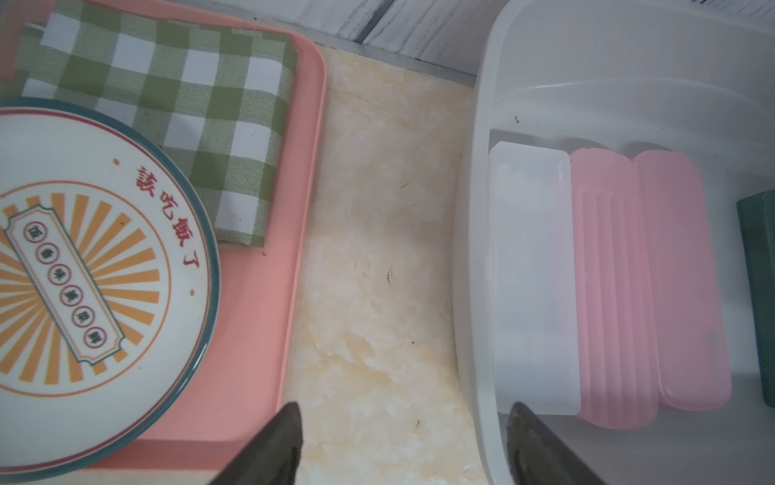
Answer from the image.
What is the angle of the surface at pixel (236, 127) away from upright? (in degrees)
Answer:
approximately 83 deg
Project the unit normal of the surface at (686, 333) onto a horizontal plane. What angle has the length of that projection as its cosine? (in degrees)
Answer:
approximately 87 deg
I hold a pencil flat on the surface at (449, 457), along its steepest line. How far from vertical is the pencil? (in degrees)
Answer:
approximately 90 deg
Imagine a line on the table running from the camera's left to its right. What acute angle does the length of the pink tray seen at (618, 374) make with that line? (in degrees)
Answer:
approximately 86 deg
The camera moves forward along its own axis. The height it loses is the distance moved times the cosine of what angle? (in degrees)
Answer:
approximately 14 deg
